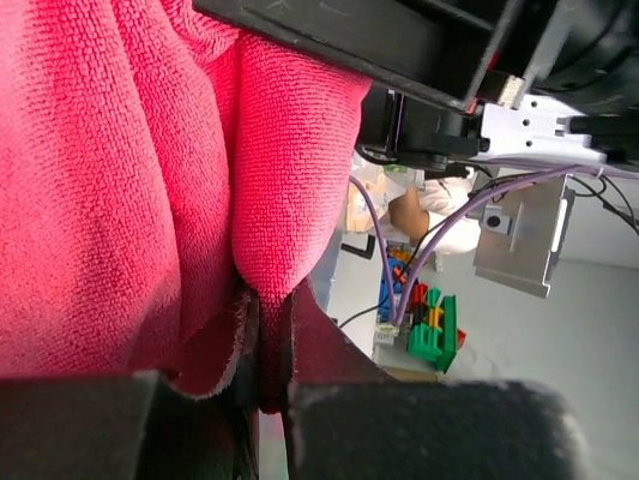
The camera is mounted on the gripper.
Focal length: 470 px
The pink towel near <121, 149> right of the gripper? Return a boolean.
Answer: false
